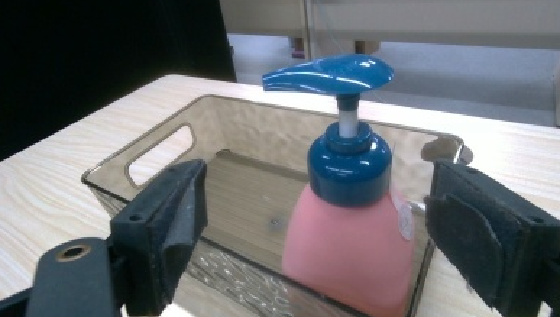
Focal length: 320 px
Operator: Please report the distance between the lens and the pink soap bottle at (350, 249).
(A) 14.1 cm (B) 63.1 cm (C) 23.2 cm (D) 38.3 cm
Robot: (A) 14.1 cm
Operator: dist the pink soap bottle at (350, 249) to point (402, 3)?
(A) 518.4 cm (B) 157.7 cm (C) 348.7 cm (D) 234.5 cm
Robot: (B) 157.7 cm
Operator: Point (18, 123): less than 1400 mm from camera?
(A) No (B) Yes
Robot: (B) Yes
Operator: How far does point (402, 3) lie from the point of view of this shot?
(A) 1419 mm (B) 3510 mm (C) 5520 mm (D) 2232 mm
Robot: (A) 1419 mm
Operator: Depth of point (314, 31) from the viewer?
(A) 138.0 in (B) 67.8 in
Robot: (B) 67.8 in
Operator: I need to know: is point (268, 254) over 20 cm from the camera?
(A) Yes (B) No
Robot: (A) Yes
